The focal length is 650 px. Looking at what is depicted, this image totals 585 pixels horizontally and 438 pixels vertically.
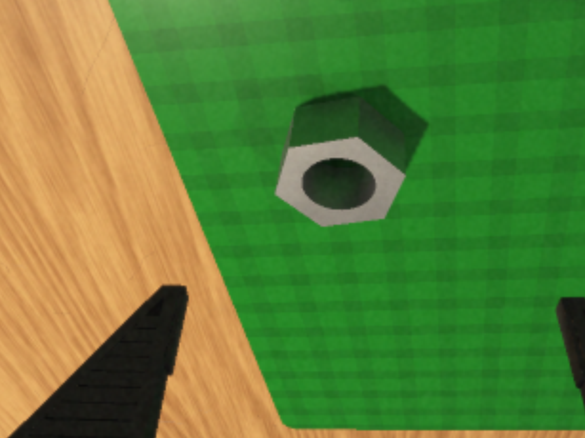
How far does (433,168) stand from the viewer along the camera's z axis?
0.752 feet

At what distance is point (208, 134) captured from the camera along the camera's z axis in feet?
0.748

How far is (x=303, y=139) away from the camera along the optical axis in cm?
20.1

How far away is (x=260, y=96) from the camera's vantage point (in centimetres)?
21.2

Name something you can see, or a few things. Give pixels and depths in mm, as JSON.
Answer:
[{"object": "nut", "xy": [342, 185], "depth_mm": 228}]

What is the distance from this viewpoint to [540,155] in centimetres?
21.9
